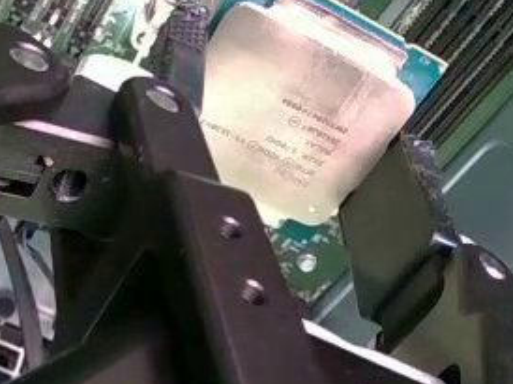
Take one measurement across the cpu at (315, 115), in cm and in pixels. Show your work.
Actual size ≈ 4.2 cm
Edges: (205, 51), (381, 154)
Apparent size = √((381 - 205)² + (154 - 51)²) = 204 px
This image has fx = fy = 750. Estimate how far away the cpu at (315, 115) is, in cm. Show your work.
Depth = focal length · actual size / apparent size = 750 · 4.2 / 204 = 15.4 cm
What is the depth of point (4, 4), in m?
0.234
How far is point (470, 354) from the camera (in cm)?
9.6
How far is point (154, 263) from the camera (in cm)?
8.8
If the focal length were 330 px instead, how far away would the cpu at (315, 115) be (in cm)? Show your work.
Depth = focal length · actual size / apparent size = 330 · 4.2 / 204 = 6.8 cm
